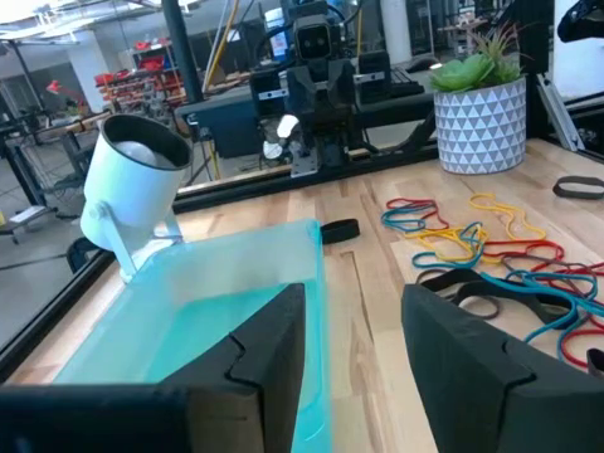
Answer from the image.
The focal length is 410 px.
### Need the farther of the bin at pixel column 201, row 329 and the spot at column 64, row 176 from the camera.
the spot at column 64, row 176

### please estimate depth for the spot at column 563, row 160
17.0 inches

### Which is nearest the camera out of the spot at column 544, row 23 and the spot at column 27, row 43?
the spot at column 544, row 23

### Compared to the spot at column 555, row 296, how much farther from the lens is the spot at column 227, row 320?
2.5 inches

### What's the range from the camera to the spot at column 442, row 247?
13.6 inches

### How far is the spot at column 563, row 160 away from the bin at pixel column 201, row 329?
16.1 inches

